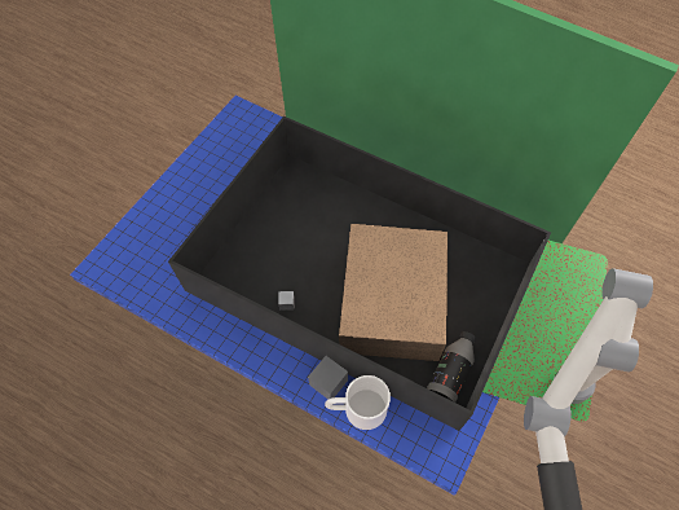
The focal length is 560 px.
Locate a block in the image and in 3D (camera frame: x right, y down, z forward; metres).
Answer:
(327,378), at (-0.020, 0.222, 0.994)

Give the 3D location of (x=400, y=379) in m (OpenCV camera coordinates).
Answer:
(0.103, 0.210, 0.924)

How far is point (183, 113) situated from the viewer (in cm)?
264.0

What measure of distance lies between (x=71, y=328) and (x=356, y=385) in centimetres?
152.1

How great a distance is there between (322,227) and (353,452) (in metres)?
0.99

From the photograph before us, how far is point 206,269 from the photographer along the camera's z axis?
45.67 inches

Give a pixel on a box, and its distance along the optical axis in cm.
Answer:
[395,293], 102.7 cm

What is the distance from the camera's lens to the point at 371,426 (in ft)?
3.20

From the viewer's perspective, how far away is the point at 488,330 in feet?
3.56

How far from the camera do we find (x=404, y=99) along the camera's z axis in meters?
1.39

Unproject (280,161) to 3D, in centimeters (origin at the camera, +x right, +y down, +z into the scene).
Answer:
(-13.0, -20.7, 127.3)

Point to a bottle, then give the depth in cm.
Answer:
[454, 368], 98.8 cm

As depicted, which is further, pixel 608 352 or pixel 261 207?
pixel 261 207

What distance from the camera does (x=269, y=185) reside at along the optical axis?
126.4 cm

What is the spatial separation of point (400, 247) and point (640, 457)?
1.41 meters

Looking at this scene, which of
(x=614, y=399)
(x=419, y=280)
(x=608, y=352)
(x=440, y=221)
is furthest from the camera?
(x=614, y=399)

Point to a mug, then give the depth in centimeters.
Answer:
(364, 401), 101.9 centimeters

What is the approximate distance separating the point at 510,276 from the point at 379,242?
293mm

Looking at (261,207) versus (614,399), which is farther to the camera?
(614,399)

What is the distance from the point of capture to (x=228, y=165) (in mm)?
1299

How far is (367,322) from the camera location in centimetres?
99.8
